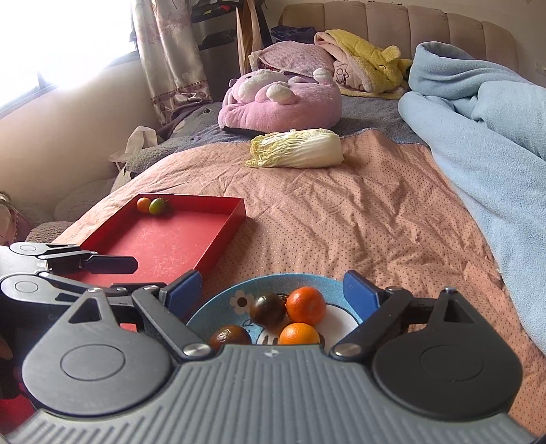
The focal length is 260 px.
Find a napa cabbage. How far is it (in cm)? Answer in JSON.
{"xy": [296, 148], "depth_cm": 48.5}
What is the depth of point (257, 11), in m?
1.158
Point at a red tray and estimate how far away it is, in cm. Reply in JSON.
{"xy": [163, 239], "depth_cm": 38.4}
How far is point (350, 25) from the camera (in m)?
1.365
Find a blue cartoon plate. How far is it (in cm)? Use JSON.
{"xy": [222, 301], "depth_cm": 26.1}
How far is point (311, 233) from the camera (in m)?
0.349
